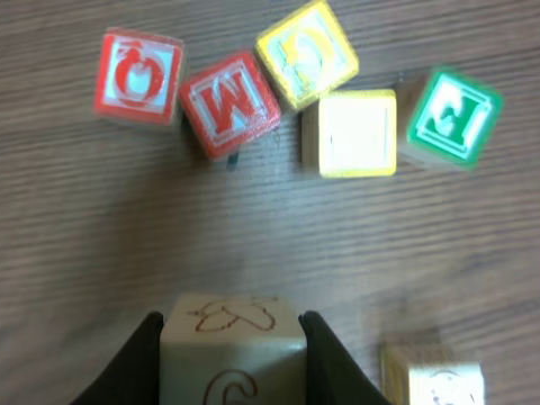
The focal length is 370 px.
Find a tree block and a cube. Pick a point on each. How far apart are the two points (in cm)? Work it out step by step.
Tree block: at (350, 119), depth ≈ 13.7 cm
Cube: at (230, 105), depth ≈ 13.5 cm
Gap across the image ≈ 4.5 cm
Depth gap = 13.7 - 13.5 = 0.2 cm
Straight-line distance = √(gap across the image² + depth gap²) = √(4.5² + 0.2²) = 4.5 cm
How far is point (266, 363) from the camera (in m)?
0.076
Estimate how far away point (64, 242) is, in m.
0.172
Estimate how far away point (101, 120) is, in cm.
16.6
